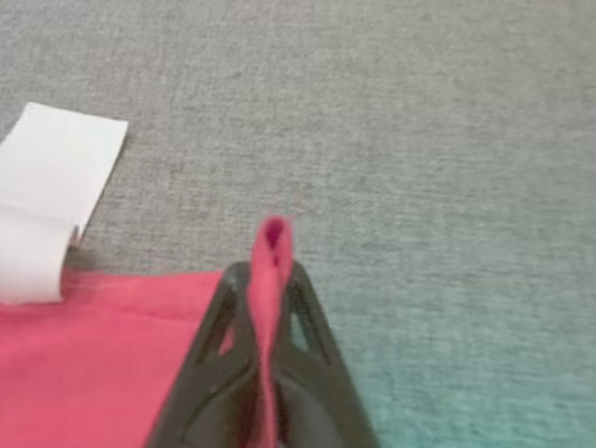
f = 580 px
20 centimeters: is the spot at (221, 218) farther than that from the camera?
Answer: No.
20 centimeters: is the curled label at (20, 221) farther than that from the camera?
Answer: No.
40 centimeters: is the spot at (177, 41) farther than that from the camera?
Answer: No.
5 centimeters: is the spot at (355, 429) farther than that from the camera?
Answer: Yes.
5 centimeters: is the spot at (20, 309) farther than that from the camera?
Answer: Yes.
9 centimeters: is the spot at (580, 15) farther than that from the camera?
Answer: Yes.
